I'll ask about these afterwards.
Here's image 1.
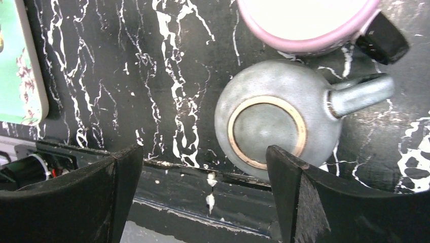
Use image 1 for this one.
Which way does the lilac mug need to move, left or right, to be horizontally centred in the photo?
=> left
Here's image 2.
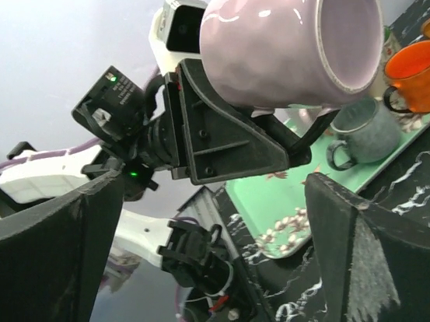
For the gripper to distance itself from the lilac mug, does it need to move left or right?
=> left
